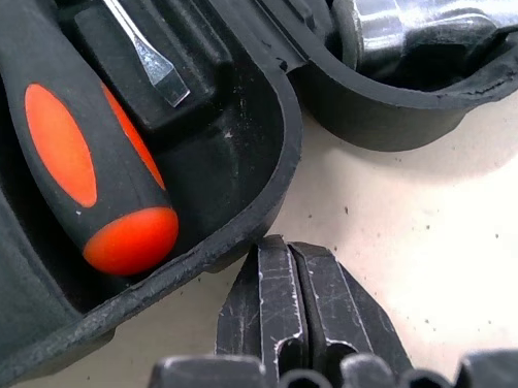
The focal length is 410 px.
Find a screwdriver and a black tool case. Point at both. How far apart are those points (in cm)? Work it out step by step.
Screwdriver: at (90, 161), depth: about 8.4 cm
Black tool case: at (37, 309), depth: about 7.7 cm
Offset in the image plane: about 3.0 cm
Depth offset = 8.4 - 7.7 = 0.7 cm
Straight-line distance = sqrt(offset in the image plane^2 + depth offset^2) = sqrt(3.0^2 + 0.7^2) = 3.1 cm
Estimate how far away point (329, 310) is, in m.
0.068
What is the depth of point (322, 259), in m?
0.082
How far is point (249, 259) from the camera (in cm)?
8.9
